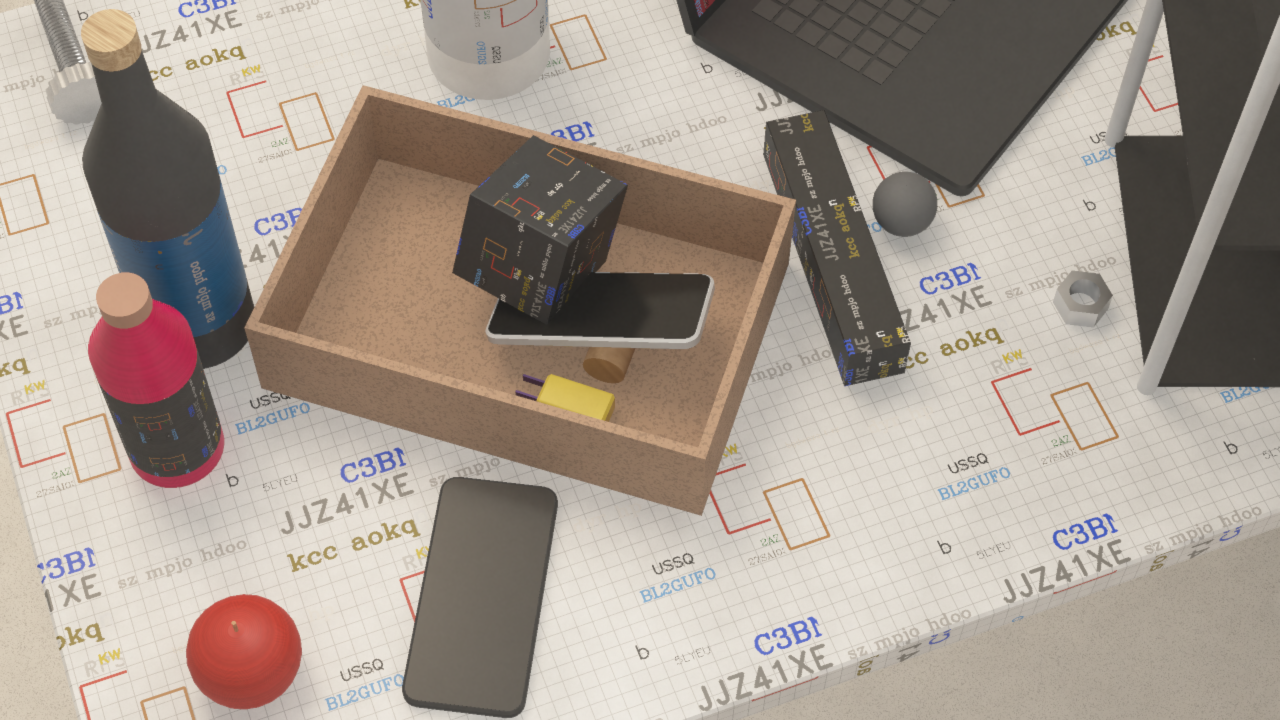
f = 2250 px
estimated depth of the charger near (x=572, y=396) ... 5 feet.
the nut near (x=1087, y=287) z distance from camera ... 5 feet.
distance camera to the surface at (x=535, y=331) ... 5 feet.
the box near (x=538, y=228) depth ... 5 feet.
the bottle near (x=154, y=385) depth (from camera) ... 4 feet.
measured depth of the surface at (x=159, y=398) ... 4 feet.
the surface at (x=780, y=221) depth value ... 5 feet.
